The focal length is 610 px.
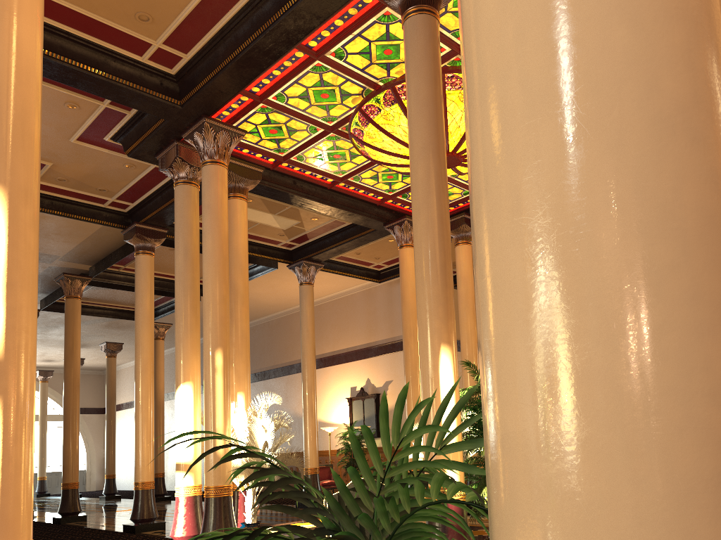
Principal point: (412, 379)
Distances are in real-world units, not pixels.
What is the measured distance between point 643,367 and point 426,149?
5.40 metres

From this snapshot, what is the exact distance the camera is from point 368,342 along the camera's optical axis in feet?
60.5

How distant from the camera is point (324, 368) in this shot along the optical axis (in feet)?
65.1

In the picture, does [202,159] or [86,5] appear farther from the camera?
[202,159]

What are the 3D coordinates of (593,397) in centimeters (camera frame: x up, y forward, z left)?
(-2, 66, -20)

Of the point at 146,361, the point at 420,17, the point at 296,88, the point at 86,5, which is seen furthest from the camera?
the point at 146,361

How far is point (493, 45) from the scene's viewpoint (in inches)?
30.6

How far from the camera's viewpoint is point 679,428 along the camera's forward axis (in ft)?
2.11

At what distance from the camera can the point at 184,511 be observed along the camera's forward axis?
334 inches

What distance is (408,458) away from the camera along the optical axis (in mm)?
1356

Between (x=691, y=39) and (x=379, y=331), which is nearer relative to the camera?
(x=691, y=39)

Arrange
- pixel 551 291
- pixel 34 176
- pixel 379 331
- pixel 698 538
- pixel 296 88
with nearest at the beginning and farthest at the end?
pixel 698 538 < pixel 551 291 < pixel 34 176 < pixel 296 88 < pixel 379 331

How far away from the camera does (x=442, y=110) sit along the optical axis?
5.76 metres

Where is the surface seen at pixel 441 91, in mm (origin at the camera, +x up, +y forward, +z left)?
(2713, 5776, -268)

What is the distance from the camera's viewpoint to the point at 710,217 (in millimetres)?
682

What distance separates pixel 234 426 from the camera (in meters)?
8.94

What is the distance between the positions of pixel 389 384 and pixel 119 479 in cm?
1972

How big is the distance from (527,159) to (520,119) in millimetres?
55

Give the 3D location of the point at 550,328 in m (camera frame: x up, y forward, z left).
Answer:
(0.06, 0.69, -0.16)

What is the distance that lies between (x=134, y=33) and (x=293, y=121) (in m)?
2.51

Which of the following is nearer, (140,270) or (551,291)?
(551,291)

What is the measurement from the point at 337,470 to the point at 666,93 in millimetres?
18883

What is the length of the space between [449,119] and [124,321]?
17.1 meters
